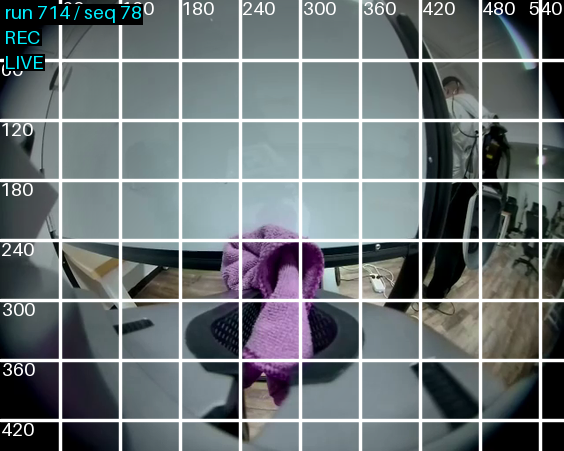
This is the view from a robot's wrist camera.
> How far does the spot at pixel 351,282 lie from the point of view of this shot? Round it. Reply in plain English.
Roughly 100 centimeters from the viewpoint.
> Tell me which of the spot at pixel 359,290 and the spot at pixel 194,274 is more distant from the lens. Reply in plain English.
The spot at pixel 194,274, I'd say.
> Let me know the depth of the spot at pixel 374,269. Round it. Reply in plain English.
That's 112 centimeters.
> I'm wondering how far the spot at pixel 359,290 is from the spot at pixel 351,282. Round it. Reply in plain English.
It comes to 10 centimeters.
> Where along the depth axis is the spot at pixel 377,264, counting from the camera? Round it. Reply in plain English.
118 centimeters from the camera.
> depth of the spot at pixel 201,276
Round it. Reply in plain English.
That's 114 centimeters.
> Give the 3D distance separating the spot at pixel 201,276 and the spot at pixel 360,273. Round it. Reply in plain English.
153 centimeters
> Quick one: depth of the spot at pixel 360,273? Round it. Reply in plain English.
I'd estimate 108 centimeters.
